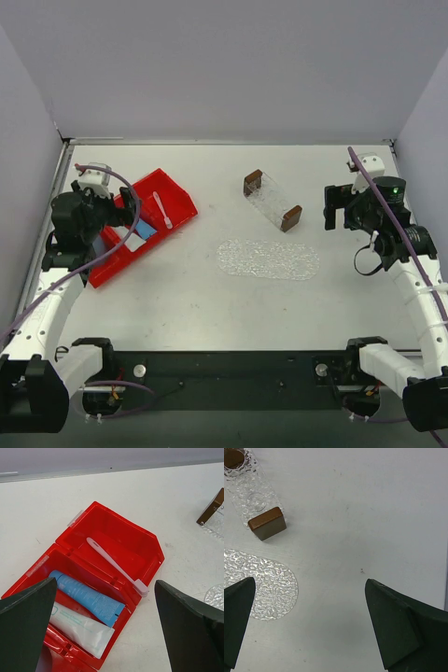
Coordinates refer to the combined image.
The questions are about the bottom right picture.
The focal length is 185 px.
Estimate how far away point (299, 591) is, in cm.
36.8
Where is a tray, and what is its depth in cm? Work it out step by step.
Position in the image: (250, 489)
Edges: (226, 491), (263, 471)
Size in pixels = sqrt((263 - 226)^2 + (491 - 471)^2) = 42 px
Actual size ≈ 9.0 cm
Distance from the camera = focal length * actual size / size in pixels = 185 * 9.0 / 42 = 39.6 cm
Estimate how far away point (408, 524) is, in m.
0.399
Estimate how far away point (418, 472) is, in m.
0.417
